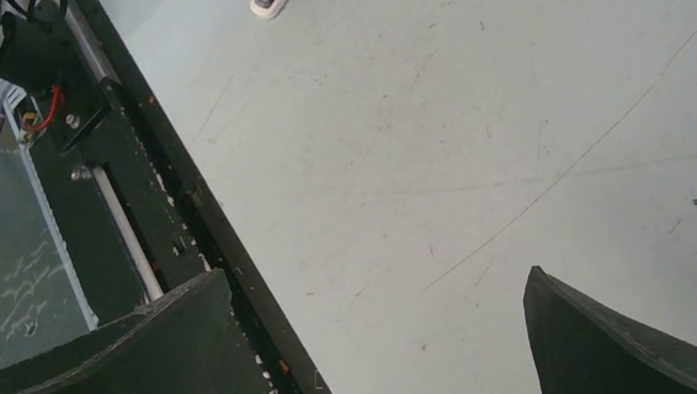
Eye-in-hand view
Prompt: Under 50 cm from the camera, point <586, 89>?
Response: yes

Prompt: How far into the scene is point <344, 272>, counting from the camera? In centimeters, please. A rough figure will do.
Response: 38 cm

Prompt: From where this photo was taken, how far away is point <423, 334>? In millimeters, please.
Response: 338 mm

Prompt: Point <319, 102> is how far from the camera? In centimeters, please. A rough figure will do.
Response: 42 cm

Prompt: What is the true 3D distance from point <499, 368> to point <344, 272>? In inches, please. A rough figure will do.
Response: 5 in

